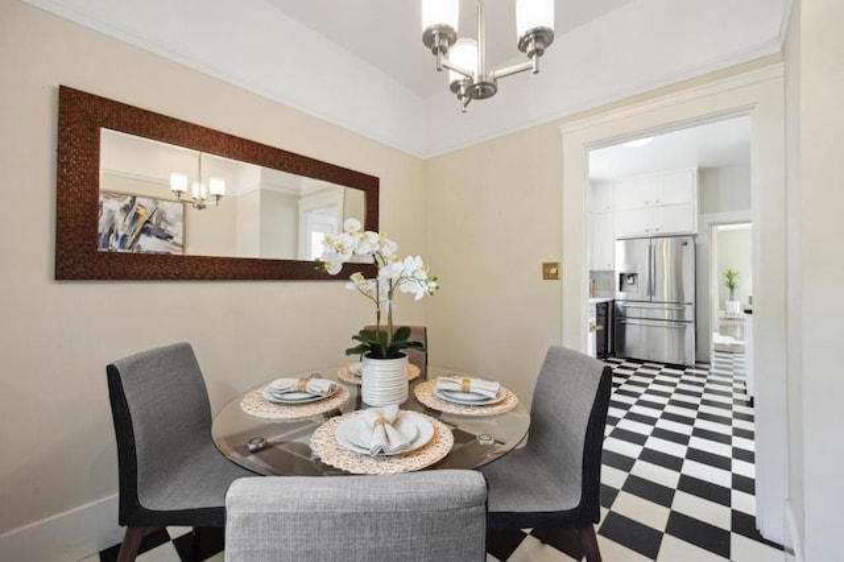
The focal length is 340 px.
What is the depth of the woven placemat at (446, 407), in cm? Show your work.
Endpoints: (413, 393), (517, 405)
Real size ≈ 37.1 cm
Apparent size = √((517 - 413)² + (405 - 393)²) = 105 px
Depth = focal length × real size / apparent size = 340 × 37.1 / 105 = 120.1 cm
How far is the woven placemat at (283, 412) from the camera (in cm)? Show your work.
Endpoints: (239, 403), (348, 401)
Real size ≈ 38.2 cm
Apparent size = √((348 - 239)² + (403 - 401)²) = 109 px
Depth = focal length × real size / apparent size = 340 × 38.2 / 109 = 119.2 cm
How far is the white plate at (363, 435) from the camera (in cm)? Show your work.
Endpoints: (334, 432), (434, 432)
Real size ≈ 28.3 cm
Apparent size = 434 - 334 = 100 px
Depth = focal length × real size / apparent size = 340 × 28.3 / 100 = 96.2 cm
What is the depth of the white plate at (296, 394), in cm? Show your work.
Endpoints: (264, 397), (335, 394)
Real size ≈ 26.0 cm
Apparent size = √((335 - 264)² + (397 - 394)²) = 71 px
Depth = focal length × real size / apparent size = 340 × 26.0 / 71 = 124.5 cm
